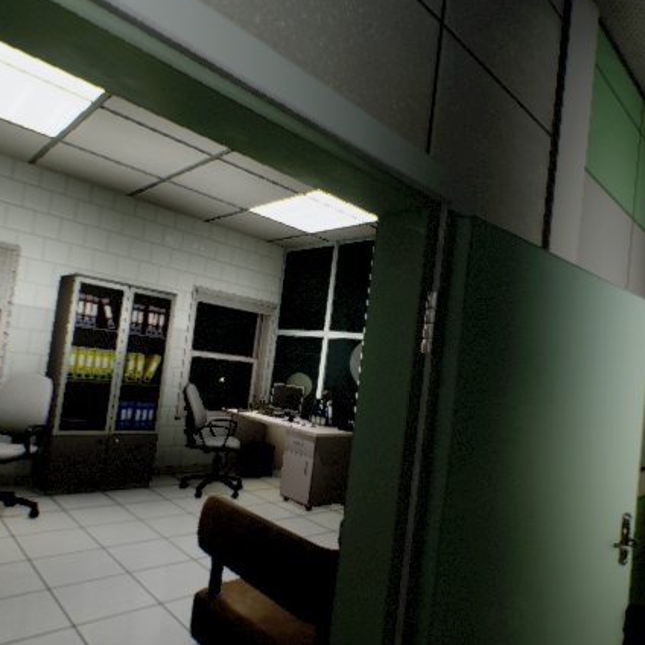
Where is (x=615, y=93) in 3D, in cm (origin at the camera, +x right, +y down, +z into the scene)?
(149, -115, 250)

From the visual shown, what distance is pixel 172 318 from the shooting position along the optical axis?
18.4ft

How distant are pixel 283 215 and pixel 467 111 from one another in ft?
14.3

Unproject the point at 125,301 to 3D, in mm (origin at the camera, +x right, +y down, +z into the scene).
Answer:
(-2102, -204, 5249)

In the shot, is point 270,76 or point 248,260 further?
point 248,260

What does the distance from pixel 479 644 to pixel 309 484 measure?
390 centimetres

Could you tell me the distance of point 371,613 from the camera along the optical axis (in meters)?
1.35

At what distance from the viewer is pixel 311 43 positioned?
111 centimetres

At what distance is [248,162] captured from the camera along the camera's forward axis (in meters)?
4.37

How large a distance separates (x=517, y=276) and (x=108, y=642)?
2.71m

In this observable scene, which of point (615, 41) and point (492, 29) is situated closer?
point (492, 29)

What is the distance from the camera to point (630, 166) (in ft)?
8.87

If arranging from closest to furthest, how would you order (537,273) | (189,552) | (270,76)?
(270,76) < (537,273) < (189,552)

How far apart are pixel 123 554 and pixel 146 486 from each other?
1883 millimetres

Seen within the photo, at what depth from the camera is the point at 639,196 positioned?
2.84m

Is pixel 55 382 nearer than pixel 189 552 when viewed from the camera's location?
No

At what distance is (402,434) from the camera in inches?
54.0

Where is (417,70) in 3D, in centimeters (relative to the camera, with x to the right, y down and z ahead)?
(26, -69, 138)

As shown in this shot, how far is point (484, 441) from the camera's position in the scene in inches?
57.0

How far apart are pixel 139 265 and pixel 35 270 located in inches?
43.3

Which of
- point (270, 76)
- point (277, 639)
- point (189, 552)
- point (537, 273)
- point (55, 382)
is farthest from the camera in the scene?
point (55, 382)

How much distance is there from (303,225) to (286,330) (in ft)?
5.45

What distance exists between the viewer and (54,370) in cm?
502
